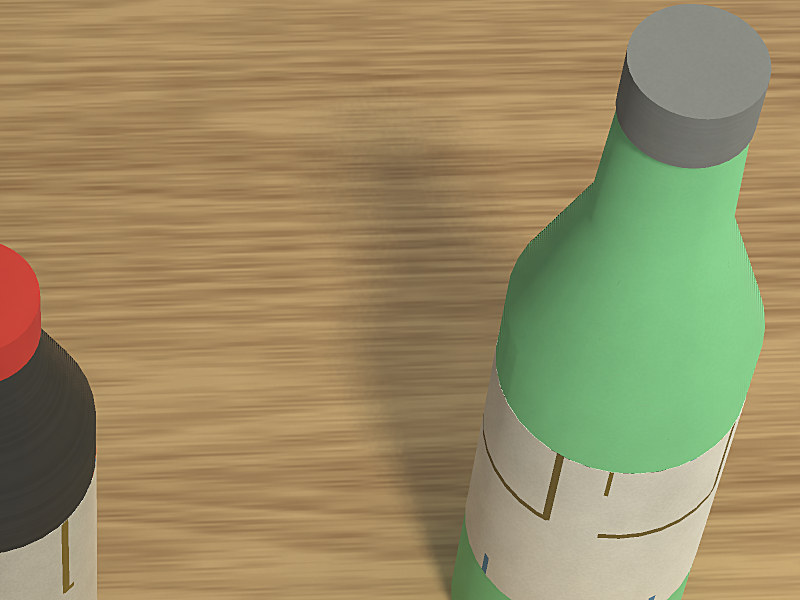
Question: From the camera, how far is the bottle at [626, 339]?
Answer: Around 69.3 cm.

Question: From the camera, how far is the spot at [489, 24]?
Answer: Around 94.3 cm.

Question: From the camera, how far is the spot at [737, 569]?
Answer: Around 84.6 cm.

Question: From the camera, how far is the spot at [552, 187]?
Answer: Around 91.1 cm.

Question: From the camera, how far is the spot at [302, 1]?
Answer: Around 94.3 cm.

Question: From the camera, how far is the spot at [581, 385]?
Answer: Around 70.4 cm.

